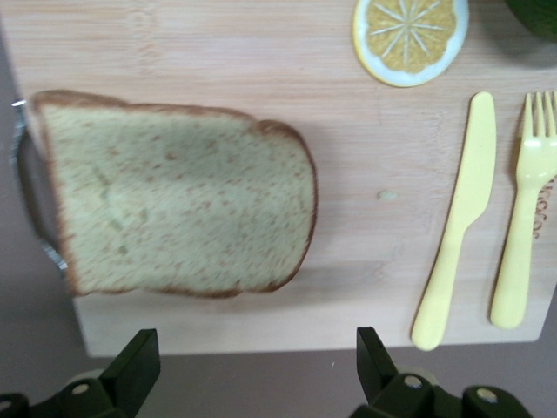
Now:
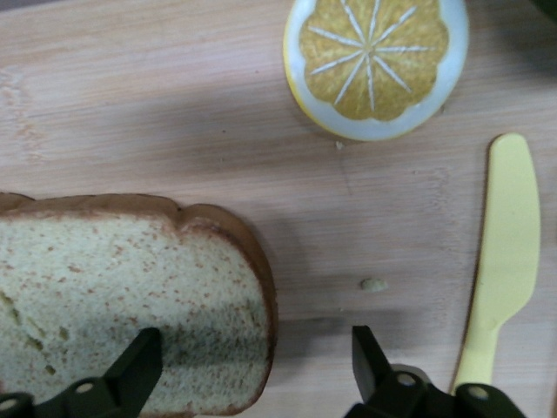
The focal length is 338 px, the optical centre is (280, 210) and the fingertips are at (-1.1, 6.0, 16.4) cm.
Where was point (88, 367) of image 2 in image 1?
[158, 247]
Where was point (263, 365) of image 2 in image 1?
[303, 245]
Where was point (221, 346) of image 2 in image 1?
[274, 229]
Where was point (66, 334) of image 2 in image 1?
[147, 216]
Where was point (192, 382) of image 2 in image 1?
[245, 262]
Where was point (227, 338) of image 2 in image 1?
[279, 222]
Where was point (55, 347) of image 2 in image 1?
[134, 228]
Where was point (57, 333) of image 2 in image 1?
[140, 215]
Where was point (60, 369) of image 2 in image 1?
[133, 249]
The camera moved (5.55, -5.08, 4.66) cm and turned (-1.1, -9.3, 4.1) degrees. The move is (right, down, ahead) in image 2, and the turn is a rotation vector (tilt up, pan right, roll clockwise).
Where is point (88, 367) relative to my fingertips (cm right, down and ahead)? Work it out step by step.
Same point in image 1: (158, 247)
Lens distortion: small
Without the rotation = (158, 247) rotated by (1.1, 9.3, -4.1) degrees = (220, 245)
Disparity in x = 220 - 88 = 132 px
Pixels from centre = 220 - 280 = -60 px
Depth = (focal length * move right - pixels from centre * move ahead) / disparity = (338 * 5.55 - (-60) * 4.66) / 132 = (1875.9 - (-279.6)) / 132 = 2155.5 / 132 = 16.3 cm
Right of the camera = (x - centre x) * depth / focal length = (88 - 280) * 16.3 / 338 = -9.3 cm
Down from the camera = (y - centre y) * depth / focal length = (367 - 210) * 16.3 / 338 = 7.6 cm
From the fingertips = (right, down, depth) - fingertips = (-9.3, 7.6, 16.3) - (-1.1, 6.0, 16.4) = (-8.2, 1.6, -0.1) cm
Would closing now pinch that exact spot? no
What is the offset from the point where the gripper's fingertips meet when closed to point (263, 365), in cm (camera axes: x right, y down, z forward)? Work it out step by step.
Same point in image 1: (303, 245)
Lens distortion: small
Without the rotation = (303, 245) rotated by (1.1, 9.3, -4.1) degrees = (361, 235)
Disparity in y = 235 - 365 = -130 px
Pixels from centre = 235 - 210 = 25 px
Depth = (focal length * move down - pixels from centre * move ahead) / disparity = (338 * (-5.08) - 25 * 4.66) / (-130) = (-1717.04 - 116.5) / (-130) = -1833.54 / (-130) = 14.1 cm
Right of the camera = (x - centre x) * depth / focal length = (263 - 280) * 14.1 / 338 = -0.7 cm
Down from the camera = (y - centre y) * depth / focal length = (365 - 210) * 14.1 / 338 = 6.5 cm
From the fingertips = (right, down, depth) - fingertips = (-0.7, 6.5, 14.1) - (-1.1, 6.0, 16.4) = (0.4, 0.5, -2.3) cm
Would closing now pinch that exact spot? yes
